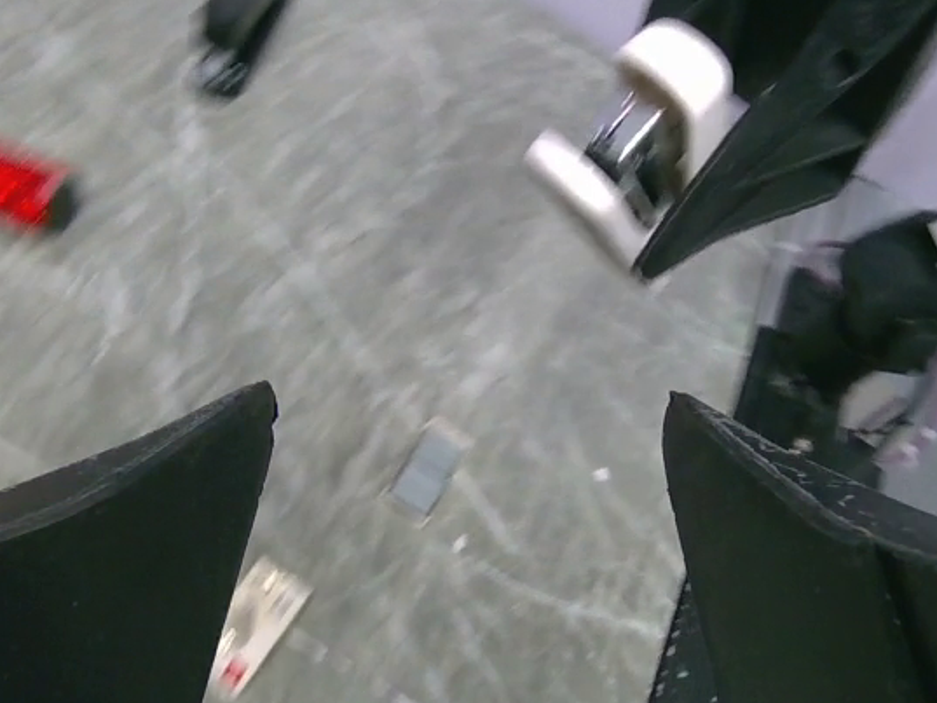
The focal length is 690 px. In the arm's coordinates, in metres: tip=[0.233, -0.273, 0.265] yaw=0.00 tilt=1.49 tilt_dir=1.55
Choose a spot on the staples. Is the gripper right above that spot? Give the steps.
Staples: at (262, 628)
Where the gripper would land: (334, 626)
Gap right in the image ~ -0.035 m
Gap up in the image ~ -0.007 m
Image right, in the arm's axes = (cos(yaw), sin(yaw)) = (cos(0.00), sin(0.00)) = (1.000, 0.000)
Image up, in the arm's axes = (-sin(yaw), cos(yaw)) = (0.000, 1.000)
Move = gap right * image right + gap up * image up = -0.035 * (1.000, 0.000) + (-0.007) * (0.000, 1.000) = (-0.035, -0.007) m
New position = tip + move = (0.233, -0.273) + (-0.035, -0.007) = (0.198, -0.280) m
Length of the move = sqrt((-0.035)**2 + (-0.007)**2) = 0.036 m
Lined up (within 0.02 m)? 0.036 >= 0.02, so no
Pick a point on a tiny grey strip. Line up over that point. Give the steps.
Tiny grey strip: at (428, 468)
Where the gripper would land: (334, 626)
Gap right in the image ~ 0.042 m
Gap up in the image ~ 0.091 m
Image right, in the arm's axes = (cos(yaw), sin(yaw)) = (cos(0.00), sin(0.00)) = (1.000, 0.000)
Image up, in the arm's axes = (-sin(yaw), cos(yaw)) = (0.000, 1.000)
Move = gap right * image right + gap up * image up = 0.042 * (1.000, 0.000) + 0.091 * (0.000, 1.000) = (0.042, 0.091) m
New position = tip + move = (0.233, -0.273) + (0.042, 0.091) = (0.275, -0.182) m
Length of the move = sqrt(0.042**2 + 0.091**2) = 0.100 m
Lined up already (within 0.02 m)? 0.100 >= 0.02, so no
